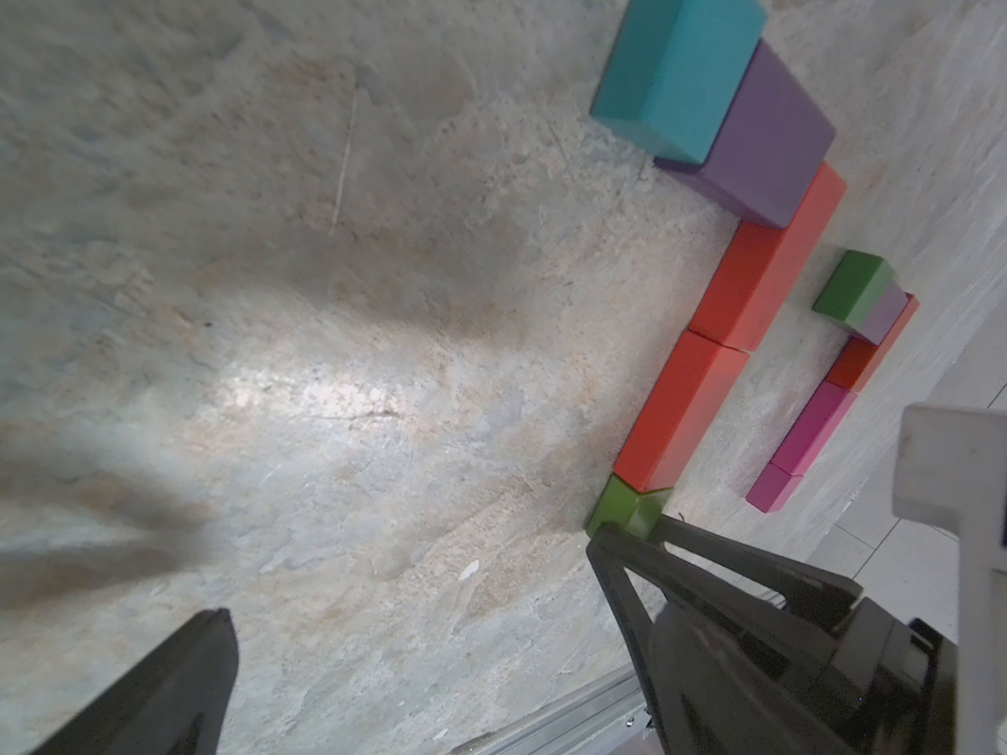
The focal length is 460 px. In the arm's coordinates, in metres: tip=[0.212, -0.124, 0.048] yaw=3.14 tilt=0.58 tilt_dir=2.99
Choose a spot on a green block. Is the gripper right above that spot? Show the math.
Green block: at (631, 510)
Spot straight below the gripper: (370, 503)
Error right in the image ≈ 0.102 m
Error up in the image ≈ -0.052 m
Image right, in the arm's axes = (cos(yaw), sin(yaw)) = (cos(3.14), sin(3.14)) = (-1.000, 0.002)
Image up, in the arm's axes = (-sin(yaw), cos(yaw)) = (-0.002, -1.000)
Move = error right × image right + error up × image up = 0.102 × (-1.000, 0.002) + (-0.052) × (-0.002, -1.000) = (-0.102, 0.052) m
New position = tip + move = (0.212, -0.124) + (-0.102, 0.052) = (0.110, -0.072) m
Distance to move = √((-0.102)² + 0.052²) = 0.114 m
Lined up (within 0.02 m)? 0.114 ≥ 0.02, so no
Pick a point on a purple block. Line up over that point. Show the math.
Purple block: at (755, 175)
Spot straight below the gripper: (370, 503)
Error right in the image ≈ 0.112 m
Error up in the image ≈ 0.068 m
Image right, in the arm's axes = (cos(yaw), sin(yaw)) = (cos(3.14), sin(3.14)) = (-1.000, 0.002)
Image up, in the arm's axes = (-sin(yaw), cos(yaw)) = (-0.002, -1.000)
Move = error right × image right + error up × image up = 0.112 × (-1.000, 0.002) + 0.068 × (-0.002, -1.000) = (-0.112, -0.068) m
New position = tip + move = (0.212, -0.124) + (-0.112, -0.068) = (0.100, -0.192) m
Distance to move = √((-0.112)² + (-0.068)²) = 0.131 m
Already lined up (within 0.02 m)? 0.131 ≥ 0.02, so no
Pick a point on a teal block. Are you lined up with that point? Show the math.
Teal block: at (686, 43)
Spot straight below the gripper: (370, 503)
Error right in the image ≈ 0.070 m
Error up in the image ≈ 0.095 m
Image right, in the arm's axes = (cos(yaw), sin(yaw)) = (cos(3.14), sin(3.14)) = (-1.000, 0.002)
Image up, in the arm's axes = (-sin(yaw), cos(yaw)) = (-0.002, -1.000)
Move = error right × image right + error up × image up = 0.070 × (-1.000, 0.002) + 0.095 × (-0.002, -1.000) = (-0.070, -0.095) m
New position = tip + move = (0.212, -0.124) + (-0.070, -0.095) = (0.142, -0.219) m
Distance to move = √((-0.070)² + (-0.095)²) = 0.118 m
Lined up (within 0.02 m)? 0.118 ≥ 0.02, so no
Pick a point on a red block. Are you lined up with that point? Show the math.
Red block: at (705, 367)
Spot straight below the gripper: (370, 503)
Error right in the image ≈ 0.124 m
Error up in the image ≈ 0.005 m
Image right, in the arm's axes = (cos(yaw), sin(yaw)) = (cos(3.14), sin(3.14)) = (-1.000, 0.002)
Image up, in the arm's axes = (-sin(yaw), cos(yaw)) = (-0.002, -1.000)
Move = error right × image right + error up × image up = 0.124 × (-1.000, 0.002) + 0.005 × (-0.002, -1.000) = (-0.124, -0.005) m
New position = tip + move = (0.212, -0.124) + (-0.124, -0.005) = (0.088, -0.129) m
Distance to move = √((-0.124)² + (-0.005)²) = 0.124 m
Lined up (within 0.02 m)? 0.124 ≥ 0.02, so no
